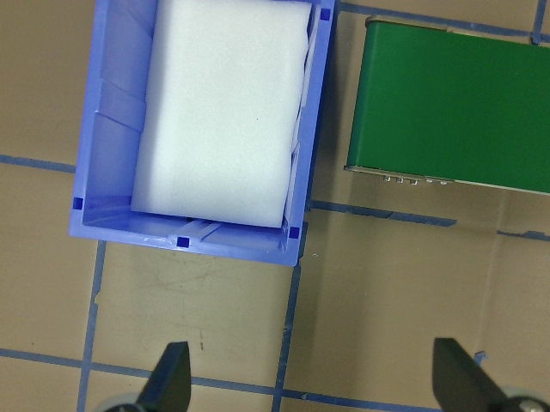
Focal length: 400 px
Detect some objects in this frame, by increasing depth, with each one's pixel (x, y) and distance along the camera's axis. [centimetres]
1. blue plastic bin: [114, 110], 37.4 cm
2. white foam sheet: [224, 90], 44.7 cm

